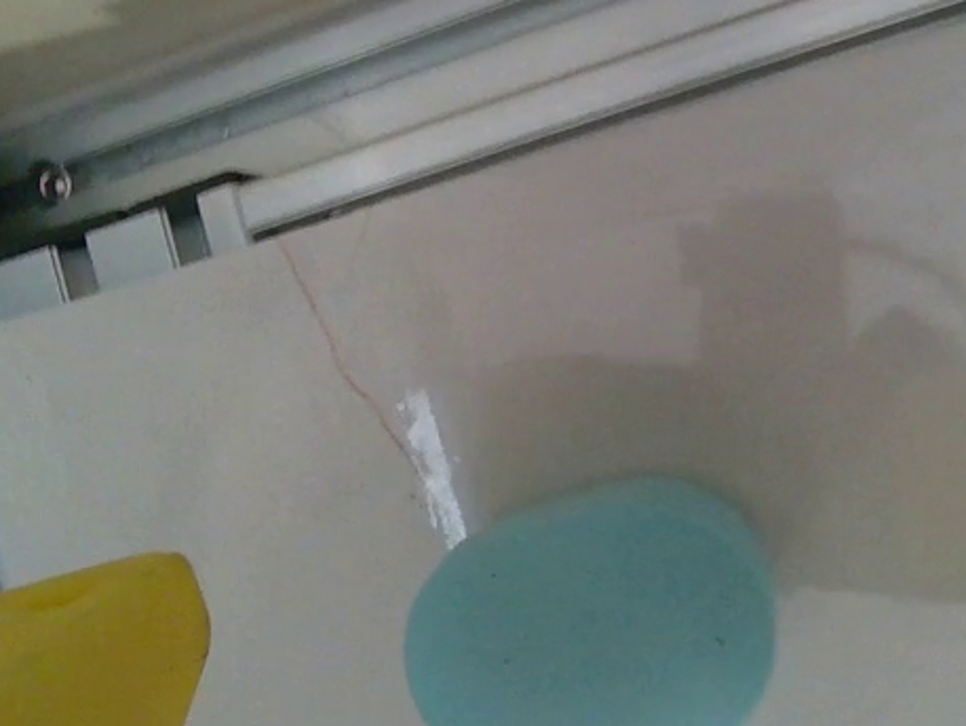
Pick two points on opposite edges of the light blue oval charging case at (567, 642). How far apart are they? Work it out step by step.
Actual size ≈ 6.1 cm
Opposite edges: (409, 689), (773, 582)
Size in the image = sqrt((773 - 409)^2 + (689 - 582)^2) = 379 px
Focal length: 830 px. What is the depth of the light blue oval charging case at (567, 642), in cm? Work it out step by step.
Depth = focal length * actual size / size in the image = 830 * 6.1 / 379 = 13.4 cm
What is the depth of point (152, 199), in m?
0.180
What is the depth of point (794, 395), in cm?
14.6
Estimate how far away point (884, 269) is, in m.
0.143
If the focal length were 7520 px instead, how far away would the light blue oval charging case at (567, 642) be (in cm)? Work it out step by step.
Depth = focal length * actual size / size in the image = 7520 * 6.1 / 379 = 121.0 cm
